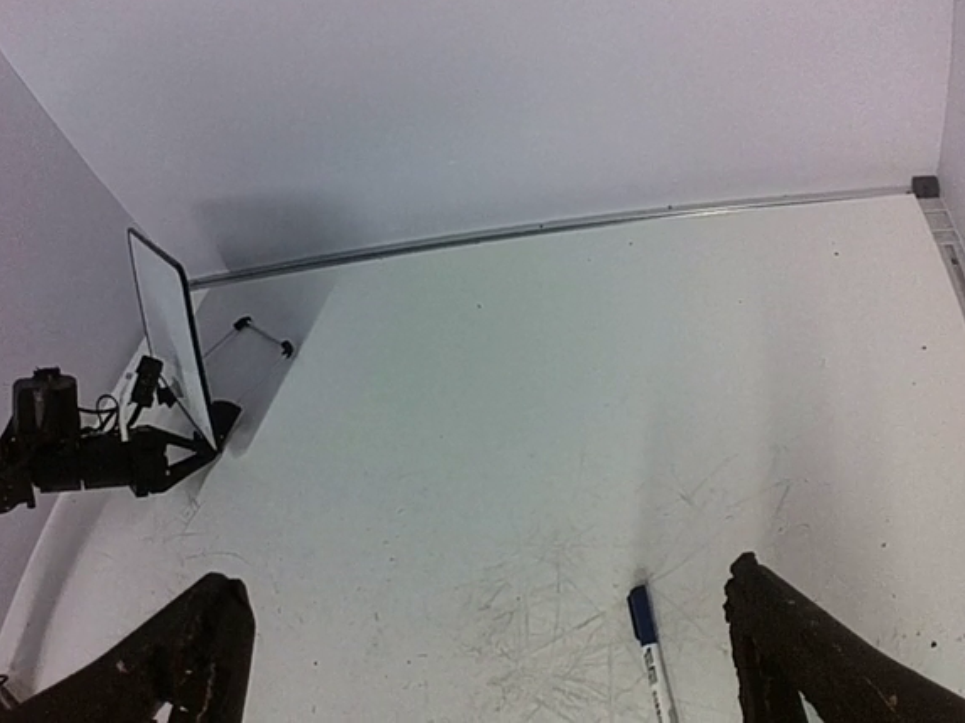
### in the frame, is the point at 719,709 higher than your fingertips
No.

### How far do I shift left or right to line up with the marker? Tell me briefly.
Around 103 mm to the right.

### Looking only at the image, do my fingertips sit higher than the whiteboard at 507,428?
No.

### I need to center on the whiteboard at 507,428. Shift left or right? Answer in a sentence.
The answer is right.

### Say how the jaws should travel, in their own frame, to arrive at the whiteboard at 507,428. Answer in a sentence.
You'd move 19 mm to the right, 215 mm down and 336 mm forward.

